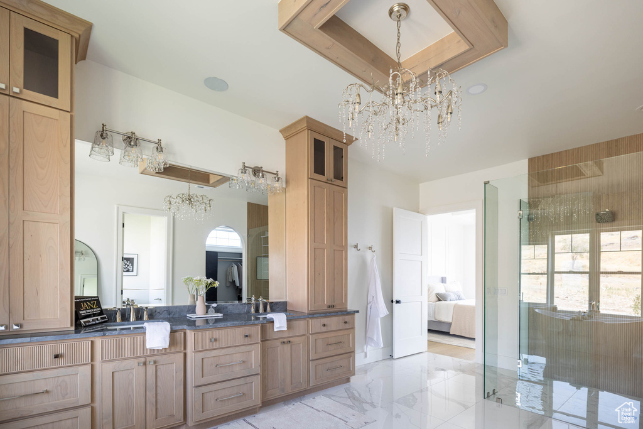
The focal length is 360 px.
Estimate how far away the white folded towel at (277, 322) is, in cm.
326.4
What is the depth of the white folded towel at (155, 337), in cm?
255.5
